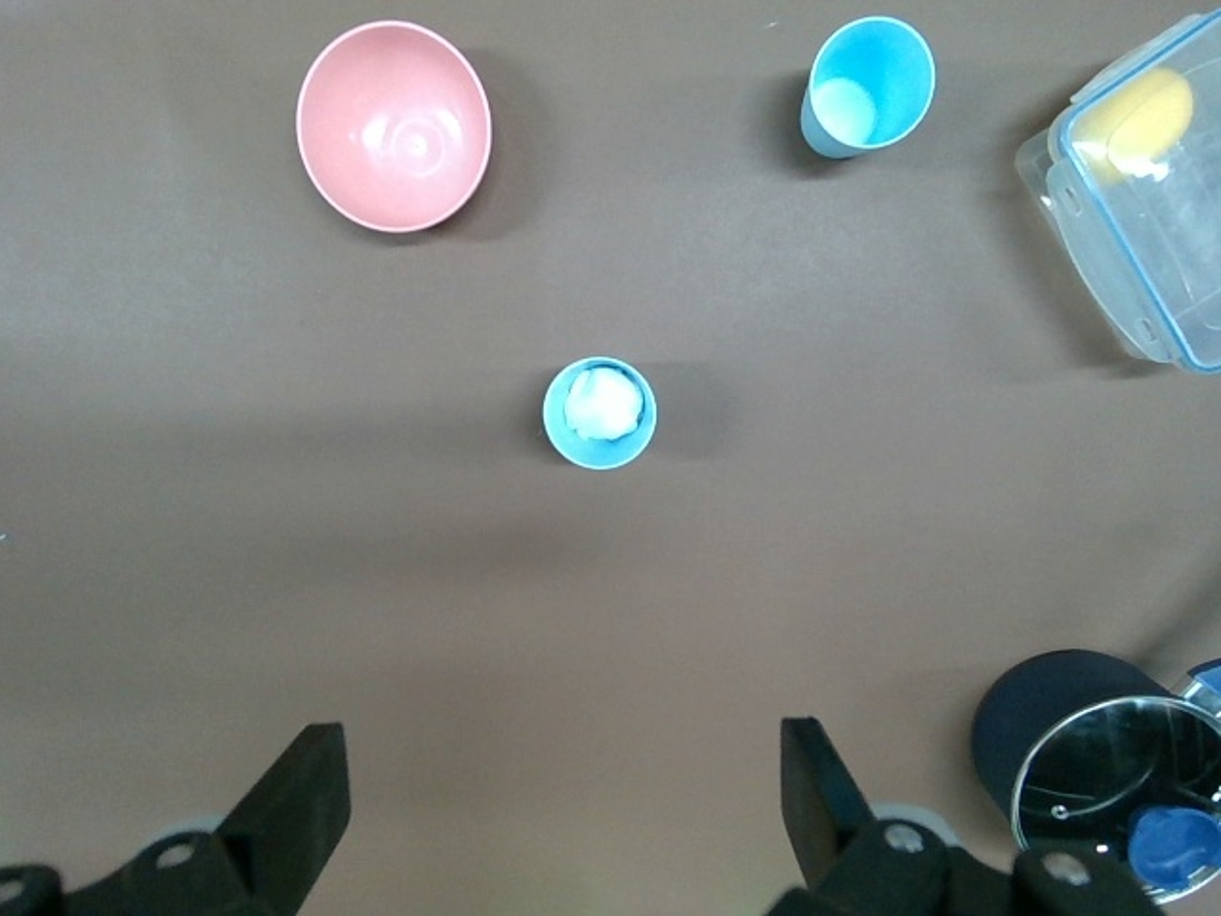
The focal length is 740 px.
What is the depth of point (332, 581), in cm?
61.8
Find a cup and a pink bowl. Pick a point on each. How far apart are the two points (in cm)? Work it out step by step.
Cup: at (870, 84), depth ≈ 50.6 cm
Pink bowl: at (392, 105), depth ≈ 52.8 cm
Gap in the image plane ≈ 33.7 cm
Depth gap = 52.8 − 50.6 = 2.2 cm
Straight-line distance = √(gap in the image plane² + depth gap²) = √(33.7² + 2.2²) = 33.8 cm
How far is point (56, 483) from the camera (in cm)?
61.3
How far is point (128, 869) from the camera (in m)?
0.102
